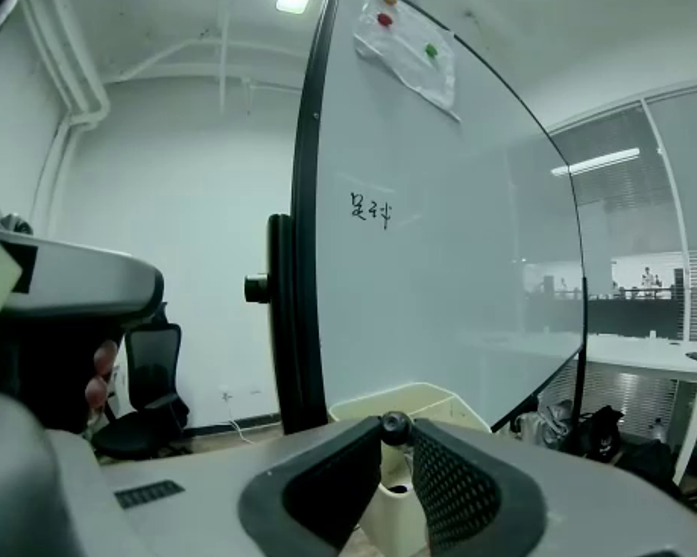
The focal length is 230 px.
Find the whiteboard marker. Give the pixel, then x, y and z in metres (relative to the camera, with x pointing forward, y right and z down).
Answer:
[394,424], at (0.096, 0.020, 0.071)

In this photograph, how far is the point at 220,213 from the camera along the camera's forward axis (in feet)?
6.585

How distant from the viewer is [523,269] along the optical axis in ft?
1.267

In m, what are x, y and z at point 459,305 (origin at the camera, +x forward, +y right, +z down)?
(0.277, 0.145, 0.034)

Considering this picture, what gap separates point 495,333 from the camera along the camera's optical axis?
1.040ft

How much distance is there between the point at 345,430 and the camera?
88 millimetres

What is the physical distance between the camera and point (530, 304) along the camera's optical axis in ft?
1.293

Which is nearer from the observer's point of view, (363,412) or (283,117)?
(363,412)

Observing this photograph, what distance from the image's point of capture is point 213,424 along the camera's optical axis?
1660 mm

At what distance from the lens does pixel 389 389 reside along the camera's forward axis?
0.215 metres

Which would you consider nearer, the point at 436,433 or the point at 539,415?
the point at 436,433

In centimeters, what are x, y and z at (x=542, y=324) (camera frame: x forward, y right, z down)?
(42.8, 47.1, 10.1)

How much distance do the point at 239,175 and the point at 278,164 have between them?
15.69 inches

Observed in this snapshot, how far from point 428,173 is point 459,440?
29.4cm

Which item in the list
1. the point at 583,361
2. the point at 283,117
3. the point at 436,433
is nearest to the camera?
the point at 436,433

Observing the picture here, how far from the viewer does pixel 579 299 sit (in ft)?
2.157

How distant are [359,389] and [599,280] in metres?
1.850

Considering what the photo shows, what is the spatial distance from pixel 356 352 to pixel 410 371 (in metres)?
0.073
